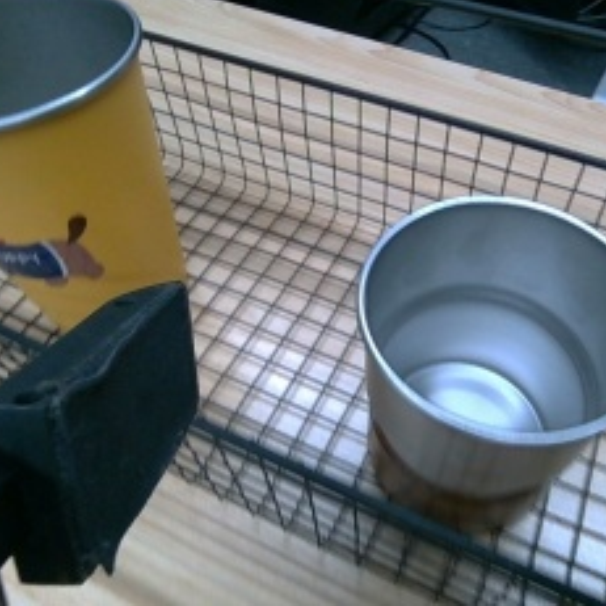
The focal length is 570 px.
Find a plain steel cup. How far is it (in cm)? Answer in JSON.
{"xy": [510, 352], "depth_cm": 21.4}
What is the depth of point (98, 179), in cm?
17.5
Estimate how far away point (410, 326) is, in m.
0.202
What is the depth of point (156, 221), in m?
0.210
